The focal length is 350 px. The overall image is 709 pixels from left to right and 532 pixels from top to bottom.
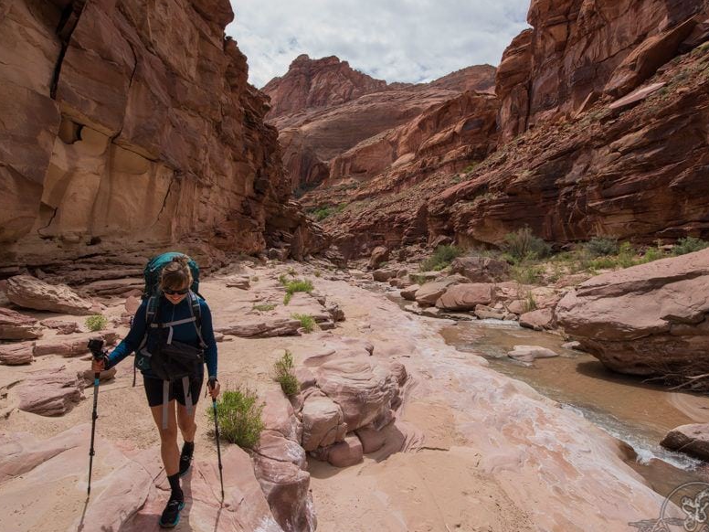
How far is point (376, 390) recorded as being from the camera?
4.31 m

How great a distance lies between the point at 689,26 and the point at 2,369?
34.6 metres

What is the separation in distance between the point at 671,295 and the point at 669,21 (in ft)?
91.6

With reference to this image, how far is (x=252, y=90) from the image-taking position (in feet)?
65.6

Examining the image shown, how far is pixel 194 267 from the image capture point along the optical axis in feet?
8.23

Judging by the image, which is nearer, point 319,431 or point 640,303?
point 319,431

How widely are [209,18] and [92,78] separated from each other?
805 cm

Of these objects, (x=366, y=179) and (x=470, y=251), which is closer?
(x=470, y=251)

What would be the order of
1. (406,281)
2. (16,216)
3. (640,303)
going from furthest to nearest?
1. (406,281)
2. (640,303)
3. (16,216)

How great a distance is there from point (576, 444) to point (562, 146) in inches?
994

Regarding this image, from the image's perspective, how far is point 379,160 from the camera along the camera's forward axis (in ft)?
191

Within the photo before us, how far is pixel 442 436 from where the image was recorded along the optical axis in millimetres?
4315

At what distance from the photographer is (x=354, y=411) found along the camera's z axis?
393cm

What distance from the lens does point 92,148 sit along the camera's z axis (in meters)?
7.62

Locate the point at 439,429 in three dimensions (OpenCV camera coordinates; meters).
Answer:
(1.02, 2.03, 4.45)

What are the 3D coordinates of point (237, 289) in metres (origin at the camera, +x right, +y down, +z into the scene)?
(-3.70, 0.72, 10.57)

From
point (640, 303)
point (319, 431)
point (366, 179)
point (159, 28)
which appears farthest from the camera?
point (366, 179)

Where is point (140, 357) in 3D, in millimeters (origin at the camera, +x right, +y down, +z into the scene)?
(-1419, 604, 2186)

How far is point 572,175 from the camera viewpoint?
23416 millimetres

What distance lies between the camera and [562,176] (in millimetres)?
24235

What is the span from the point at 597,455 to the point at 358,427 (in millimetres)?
2891

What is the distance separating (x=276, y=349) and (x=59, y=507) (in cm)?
342

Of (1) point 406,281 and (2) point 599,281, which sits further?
(1) point 406,281
